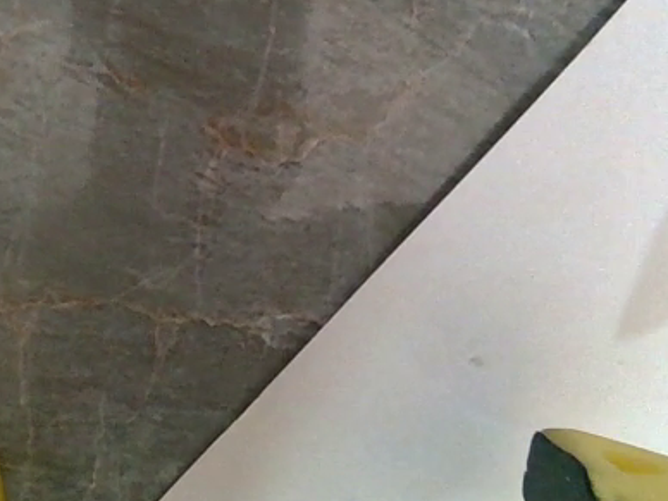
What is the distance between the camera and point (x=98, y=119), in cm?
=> 8.1cm, roughly.
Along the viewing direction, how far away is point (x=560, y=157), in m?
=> 0.095m, roughly.
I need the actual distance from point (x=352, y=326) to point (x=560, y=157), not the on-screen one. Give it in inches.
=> Looks like 1.4in.
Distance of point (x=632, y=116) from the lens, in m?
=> That's 0.095m.
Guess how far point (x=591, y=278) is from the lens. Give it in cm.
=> 10.1cm or so.
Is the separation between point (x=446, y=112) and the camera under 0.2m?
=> yes
